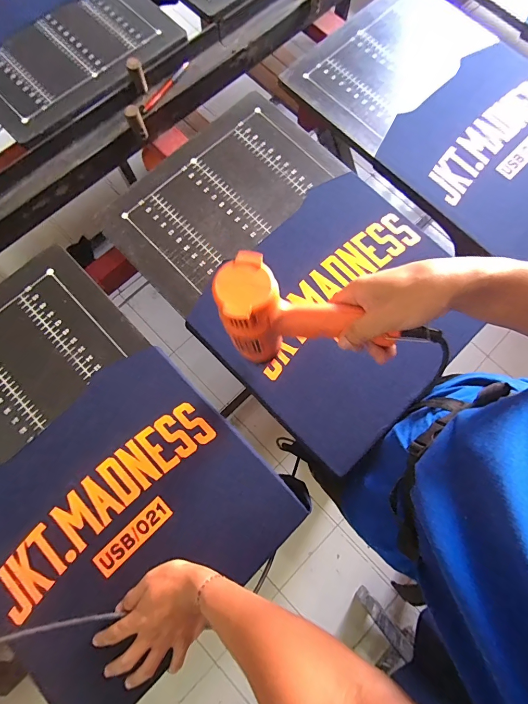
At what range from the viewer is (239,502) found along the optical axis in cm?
50.9

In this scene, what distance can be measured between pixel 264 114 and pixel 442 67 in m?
0.51

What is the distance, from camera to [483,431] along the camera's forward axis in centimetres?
33.4

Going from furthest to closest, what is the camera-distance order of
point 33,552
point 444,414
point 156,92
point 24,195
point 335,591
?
1. point 335,591
2. point 156,92
3. point 24,195
4. point 33,552
5. point 444,414

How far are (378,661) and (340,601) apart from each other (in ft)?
0.66

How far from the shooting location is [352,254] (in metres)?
0.60

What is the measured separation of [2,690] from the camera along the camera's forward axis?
48.0 cm

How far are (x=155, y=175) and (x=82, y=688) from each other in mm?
804

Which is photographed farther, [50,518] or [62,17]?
[62,17]

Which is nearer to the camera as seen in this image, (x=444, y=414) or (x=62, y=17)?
(x=444, y=414)

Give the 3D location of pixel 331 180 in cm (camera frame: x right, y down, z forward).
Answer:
(12.3, -31.1, 63.0)

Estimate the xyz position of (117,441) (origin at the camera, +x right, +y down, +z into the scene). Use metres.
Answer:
(-0.218, 0.134, 0.517)

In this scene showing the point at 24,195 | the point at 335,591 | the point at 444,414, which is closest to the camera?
the point at 444,414

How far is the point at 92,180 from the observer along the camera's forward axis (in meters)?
0.62

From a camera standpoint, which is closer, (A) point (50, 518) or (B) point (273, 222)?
(A) point (50, 518)

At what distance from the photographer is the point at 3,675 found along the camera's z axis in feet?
1.59

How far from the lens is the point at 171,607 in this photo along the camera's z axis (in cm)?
43.4

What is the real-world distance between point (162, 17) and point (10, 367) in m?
0.76

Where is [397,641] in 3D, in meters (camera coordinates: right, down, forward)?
(0.394, 0.854, 1.023)

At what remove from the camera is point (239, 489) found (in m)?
0.51

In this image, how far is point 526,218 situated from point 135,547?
0.85 meters

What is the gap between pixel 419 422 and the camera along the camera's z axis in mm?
471

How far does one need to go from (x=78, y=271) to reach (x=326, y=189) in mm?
456
